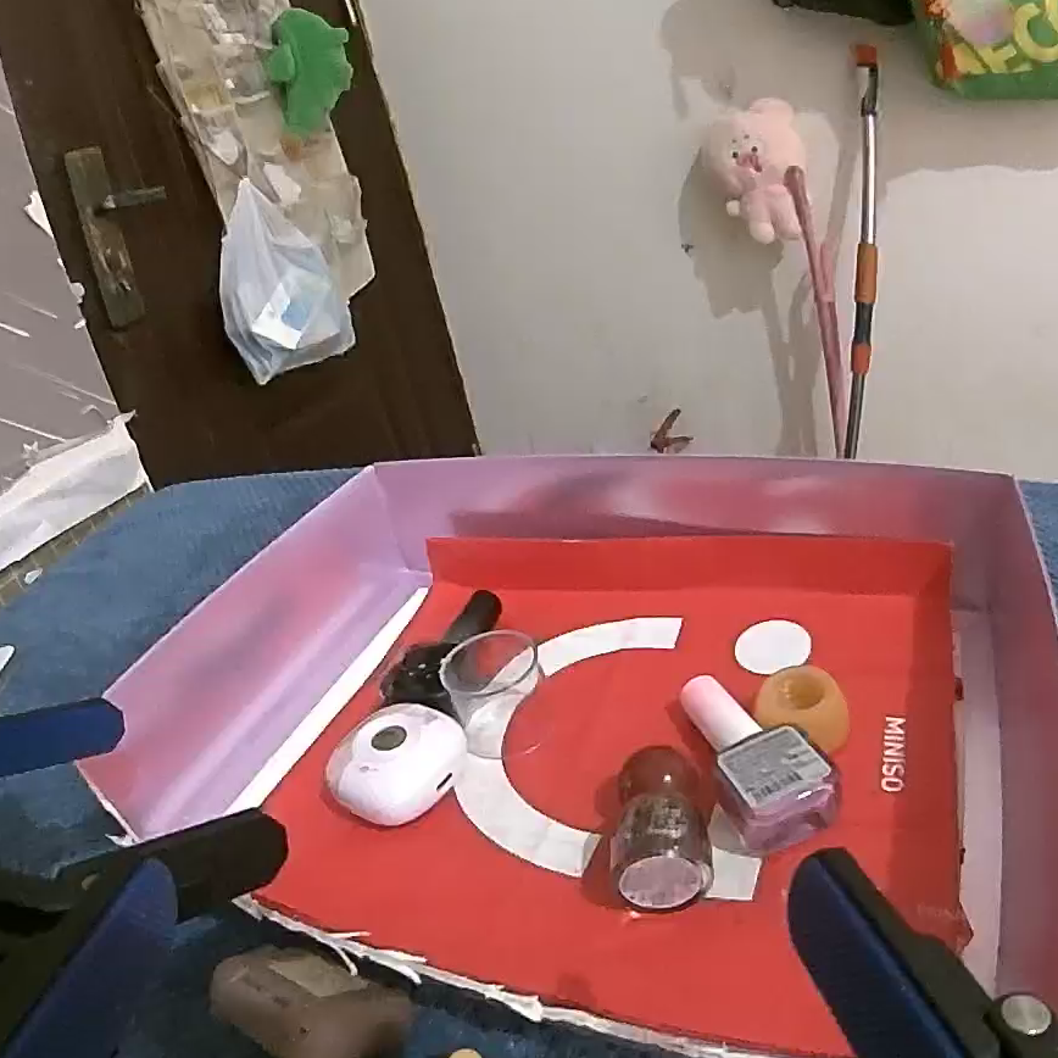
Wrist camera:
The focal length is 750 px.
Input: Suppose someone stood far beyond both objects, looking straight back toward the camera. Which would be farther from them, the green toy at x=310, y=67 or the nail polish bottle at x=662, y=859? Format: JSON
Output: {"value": "the nail polish bottle"}
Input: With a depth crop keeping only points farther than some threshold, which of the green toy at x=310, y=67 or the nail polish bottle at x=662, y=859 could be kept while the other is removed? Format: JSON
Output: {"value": "the green toy"}
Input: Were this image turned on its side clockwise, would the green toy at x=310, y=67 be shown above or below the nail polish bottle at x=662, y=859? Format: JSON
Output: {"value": "above"}
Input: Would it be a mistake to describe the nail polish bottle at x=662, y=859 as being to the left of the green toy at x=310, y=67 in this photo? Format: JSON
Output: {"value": "yes"}
